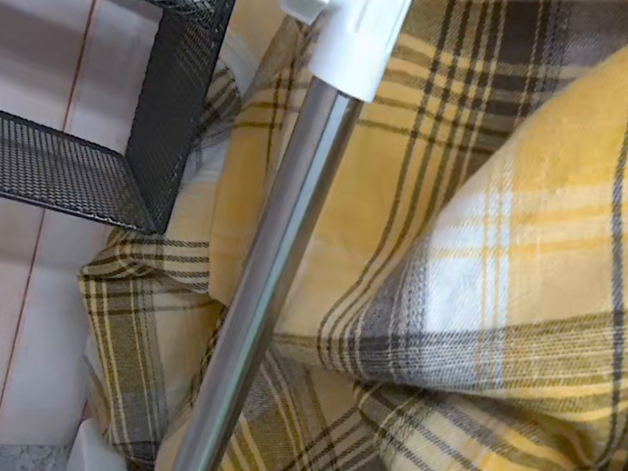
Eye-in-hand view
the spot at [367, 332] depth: 23.3cm.
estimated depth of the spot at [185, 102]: 32.9cm.
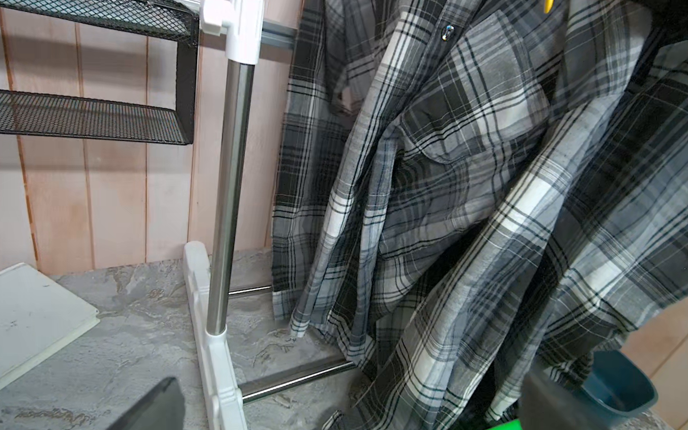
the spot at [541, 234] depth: 27.8cm.
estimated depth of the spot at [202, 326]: 45.6cm.
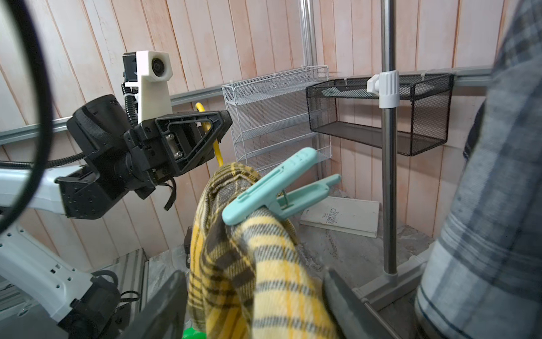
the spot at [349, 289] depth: 8.1cm.
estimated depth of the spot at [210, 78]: 70.6cm.
